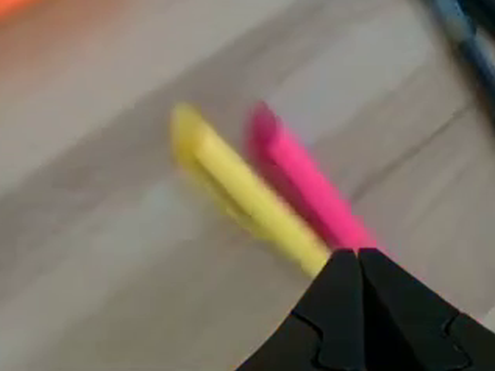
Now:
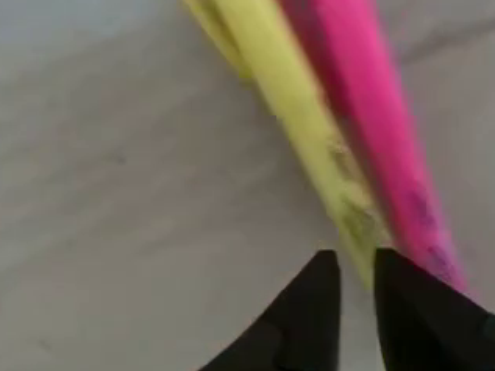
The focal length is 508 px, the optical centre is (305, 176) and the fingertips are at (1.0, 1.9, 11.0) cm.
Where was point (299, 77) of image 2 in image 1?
[295, 228]
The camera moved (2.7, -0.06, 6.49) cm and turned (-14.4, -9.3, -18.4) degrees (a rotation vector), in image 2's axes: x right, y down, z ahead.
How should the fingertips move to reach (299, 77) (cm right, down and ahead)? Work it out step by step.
Same point in image 1: (295, 228)
Lens distortion: small
Without the rotation = (295, 228) rotated by (14.4, 9.3, 18.4) degrees = (382, 109)
Parallax in x = 382 - 299 = 83 px
Pixels from centre = 382 - 305 = 77 px
Depth = (focal length * move right - pixels from centre * move ahead) / parallax = (508 * 2.7 - 77 * 6.49) / 83 = (1371.6 - 499.73) / 83 = 871.87 / 83 = 10.5 cm
Right of the camera = (x - centre x) * depth / focal length = (299 - 305) * 10.5 / 508 = -0.1 cm
Down from the camera = (y - centre y) * depth / focal length = (77 - 176) * 10.5 / 508 = -2.0 cm
From the fingertips = (right, down, depth) - fingertips = (-0.1, -2.0, 10.5) - (1.0, 1.9, 11.0) = (-1.1, -3.9, -0.5) cm
Between the fingers? no
